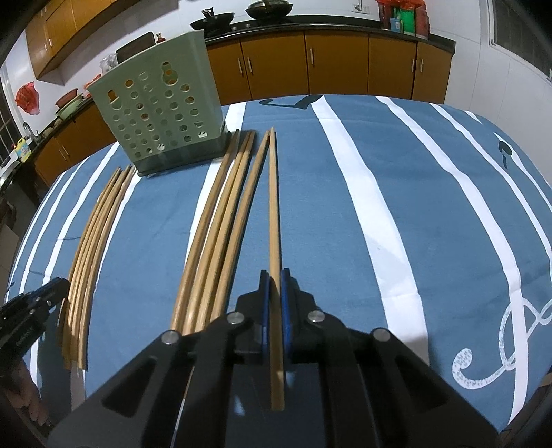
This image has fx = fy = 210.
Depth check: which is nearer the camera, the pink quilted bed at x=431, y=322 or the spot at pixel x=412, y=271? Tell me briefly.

I can't answer that: there isn't a pink quilted bed in the photo.

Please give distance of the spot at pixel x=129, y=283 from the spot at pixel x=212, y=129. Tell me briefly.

From the spot at pixel x=129, y=283 to the spot at pixel x=212, y=129 it is 16.9 centimetres.

